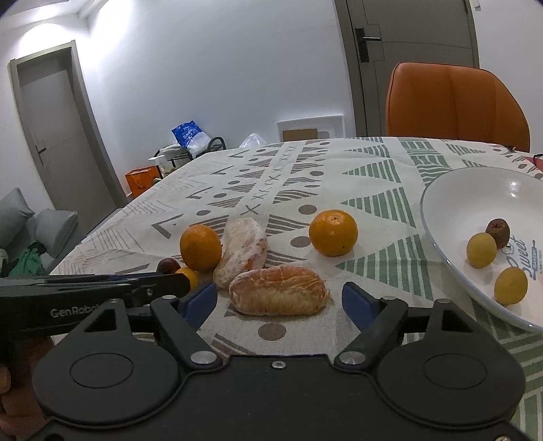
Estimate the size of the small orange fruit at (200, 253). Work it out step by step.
Actual size ~ 4.1 cm
Endpoints: (200, 224), (200, 271)
Size in pixels = 271 - 224 = 47 px
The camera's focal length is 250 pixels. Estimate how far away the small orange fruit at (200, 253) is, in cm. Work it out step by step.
Depth = focal length * actual size / size in pixels = 250 * 4.1 / 47 = 21.8 cm
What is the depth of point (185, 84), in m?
1.699
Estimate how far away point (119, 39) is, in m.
1.525
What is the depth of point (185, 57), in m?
1.552
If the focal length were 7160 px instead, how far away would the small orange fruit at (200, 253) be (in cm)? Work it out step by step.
Depth = focal length * actual size / size in pixels = 7160 * 4.1 / 47 = 624.6 cm
